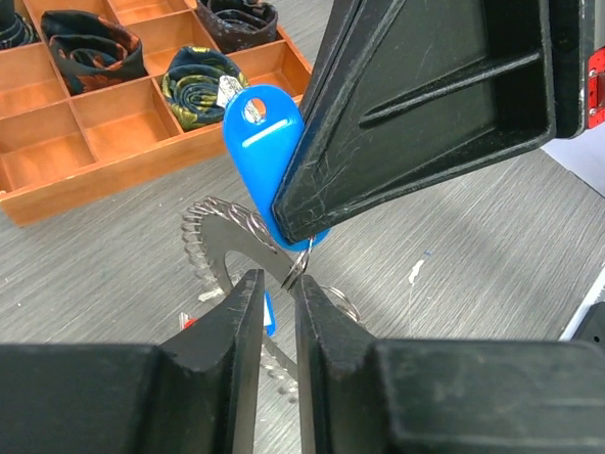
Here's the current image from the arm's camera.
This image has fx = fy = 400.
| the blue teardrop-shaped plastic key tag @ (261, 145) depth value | 10.3 centimetres |
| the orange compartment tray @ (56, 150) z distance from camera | 41.4 centimetres |
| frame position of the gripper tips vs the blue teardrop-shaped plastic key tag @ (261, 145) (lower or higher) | lower |
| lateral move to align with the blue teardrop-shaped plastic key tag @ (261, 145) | left 0.3 centimetres |
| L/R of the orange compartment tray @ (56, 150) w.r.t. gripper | left |
